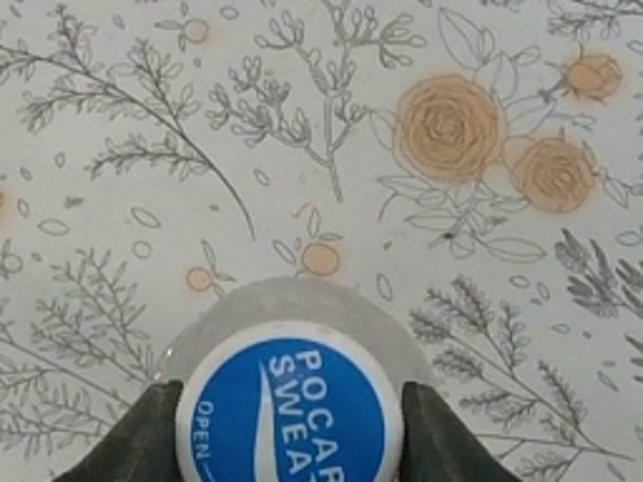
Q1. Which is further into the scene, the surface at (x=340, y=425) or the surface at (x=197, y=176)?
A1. the surface at (x=197, y=176)

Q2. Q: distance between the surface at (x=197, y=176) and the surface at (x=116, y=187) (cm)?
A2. 2.8 cm

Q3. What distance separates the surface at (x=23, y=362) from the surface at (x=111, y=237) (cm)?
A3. 5.2 cm

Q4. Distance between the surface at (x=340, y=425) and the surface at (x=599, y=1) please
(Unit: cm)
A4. 27.9 cm

